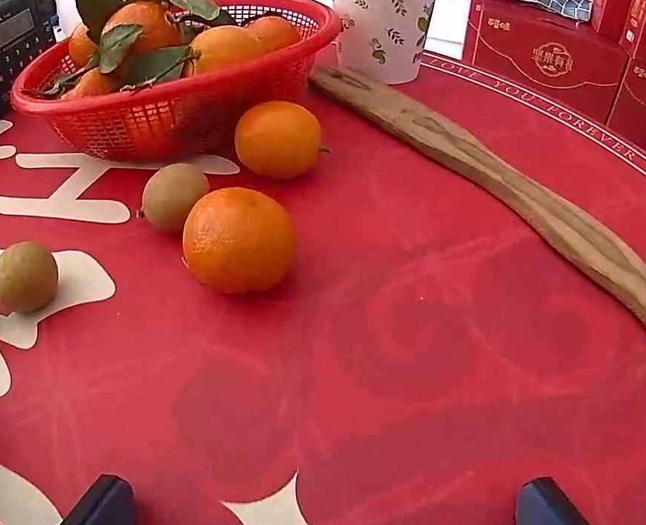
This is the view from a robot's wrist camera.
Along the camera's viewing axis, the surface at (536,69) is 105.5 centimeters out.
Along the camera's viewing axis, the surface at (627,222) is 18.8 centimeters out.
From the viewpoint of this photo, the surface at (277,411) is 12.3 centimeters away.
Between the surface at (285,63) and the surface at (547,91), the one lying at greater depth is the surface at (547,91).
